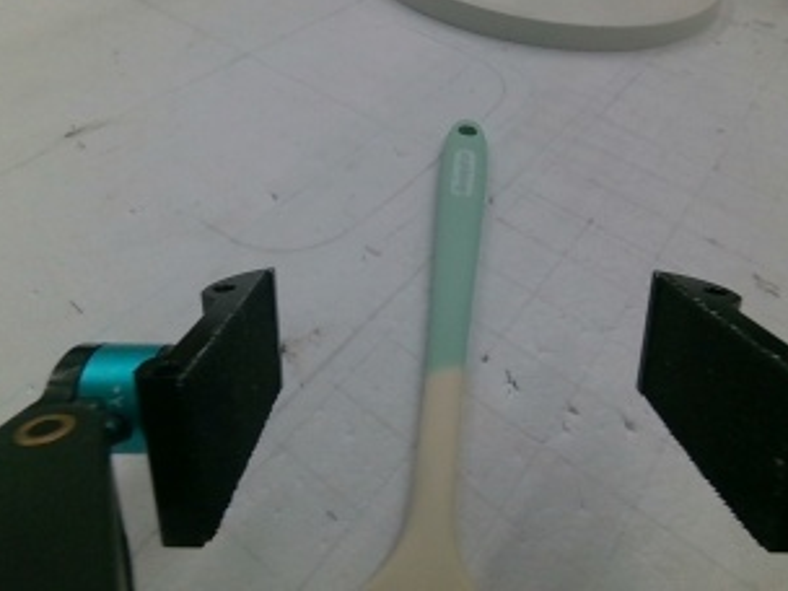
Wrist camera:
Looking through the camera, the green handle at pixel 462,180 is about 18.4cm away.
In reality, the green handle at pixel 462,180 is 1.2cm wide.
